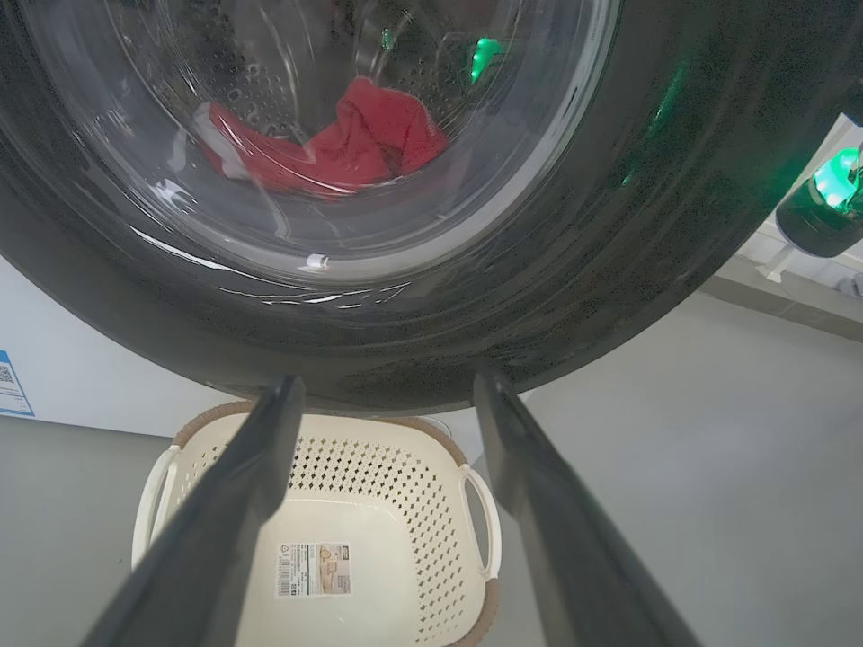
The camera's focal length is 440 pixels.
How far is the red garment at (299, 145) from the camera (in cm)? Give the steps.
Real span ≈ 17.9 cm
Opposite edges: (211, 161), (432, 121)
Span in the image = √((432 − 211)² + (161 − 121)²) = 225 px
Depth = focal length × real span ÷ span in the image = 440 × 17.9 ÷ 225 = 35.0 cm
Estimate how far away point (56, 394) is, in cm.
43.7
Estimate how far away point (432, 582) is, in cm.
43.4
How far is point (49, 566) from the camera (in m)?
0.392
